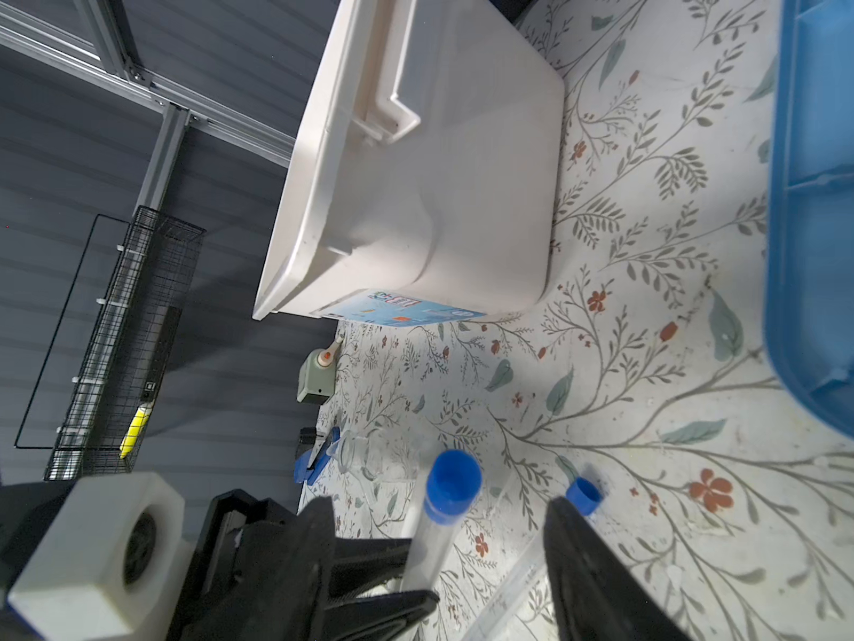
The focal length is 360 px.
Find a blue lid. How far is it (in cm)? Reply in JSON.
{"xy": [453, 482], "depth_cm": 10.3}
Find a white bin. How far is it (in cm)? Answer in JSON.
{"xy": [413, 225], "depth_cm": 19.3}
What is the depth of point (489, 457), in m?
0.274
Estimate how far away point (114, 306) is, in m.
0.610
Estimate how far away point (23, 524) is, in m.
0.096
